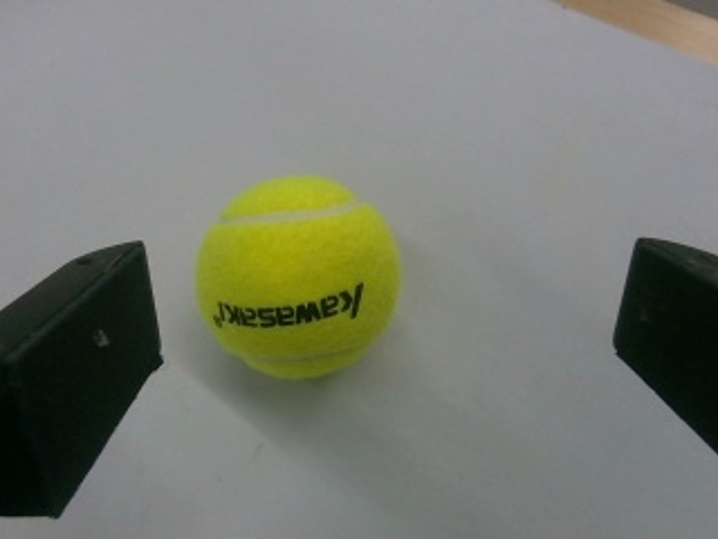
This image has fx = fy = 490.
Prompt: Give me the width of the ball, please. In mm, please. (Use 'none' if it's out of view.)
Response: 59mm.

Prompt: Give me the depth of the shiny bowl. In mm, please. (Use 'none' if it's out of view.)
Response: none

